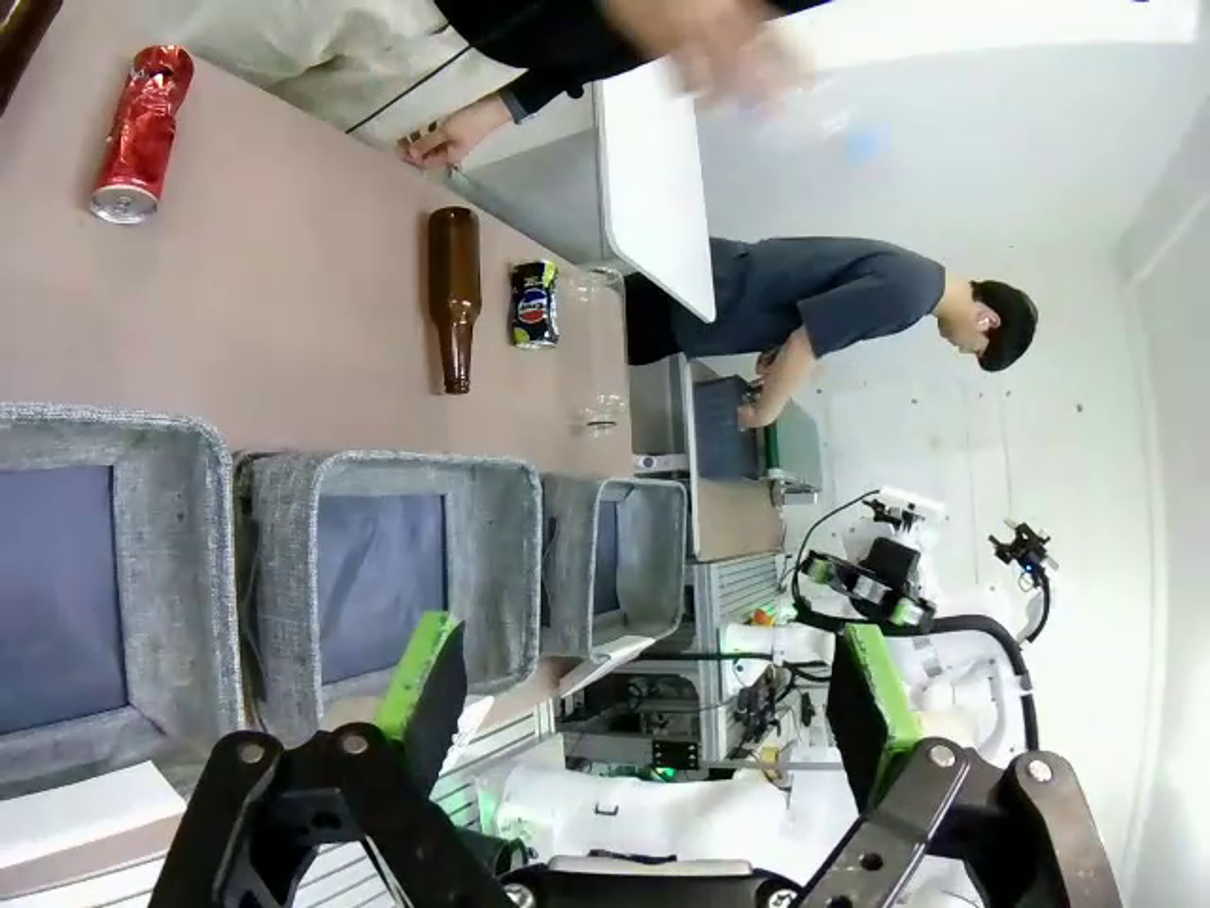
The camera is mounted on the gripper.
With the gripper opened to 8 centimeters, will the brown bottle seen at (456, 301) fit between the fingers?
Yes
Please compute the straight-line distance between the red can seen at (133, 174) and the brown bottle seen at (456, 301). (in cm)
36.2 centimeters
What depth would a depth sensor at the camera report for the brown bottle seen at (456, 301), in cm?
66.5 centimeters
